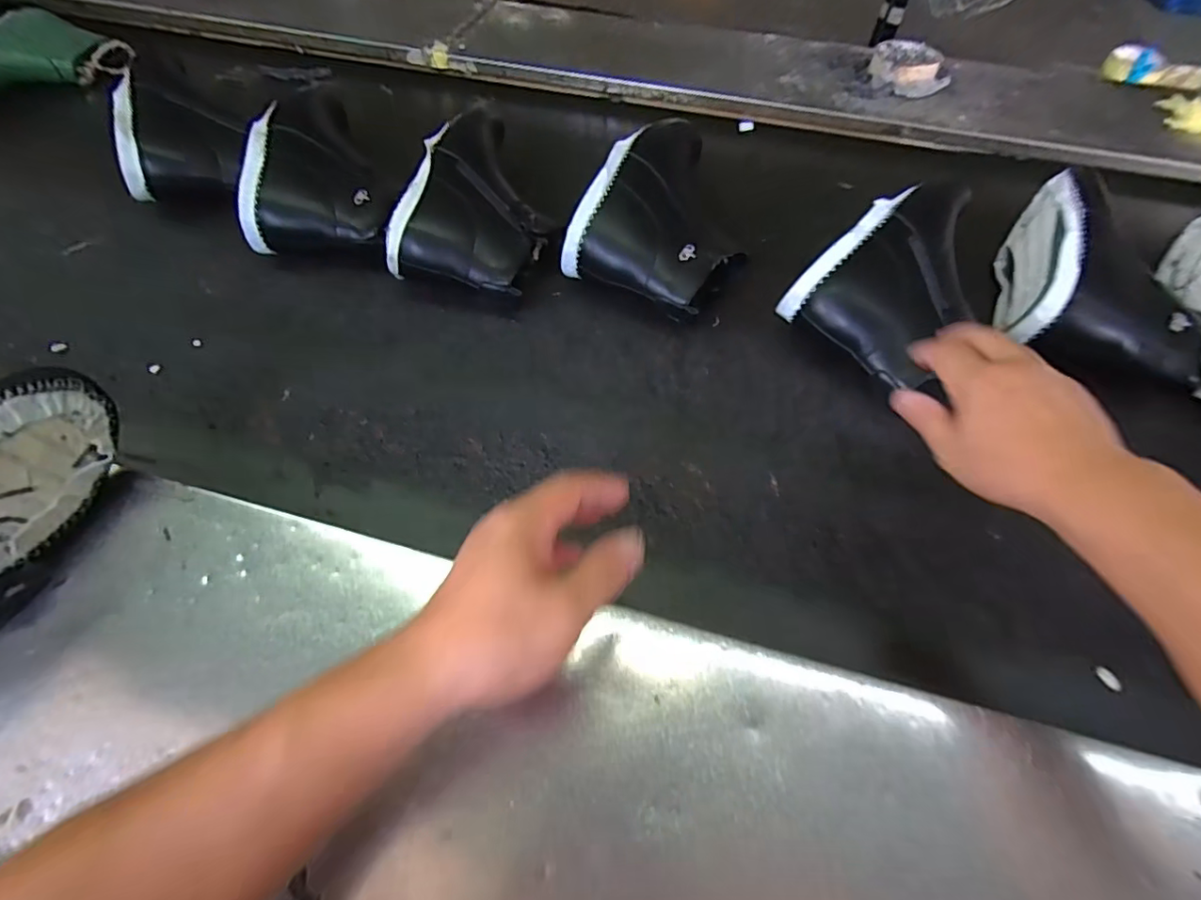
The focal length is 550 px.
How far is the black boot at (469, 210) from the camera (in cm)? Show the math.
Edge pixels: (475, 104), (475, 289)
Real span ~ 19.8 cm
Span in the image = 289 - 104 = 185 px
Distance = focal length * real span / span in the image = 550 * 19.8 / 185 = 58.9 cm
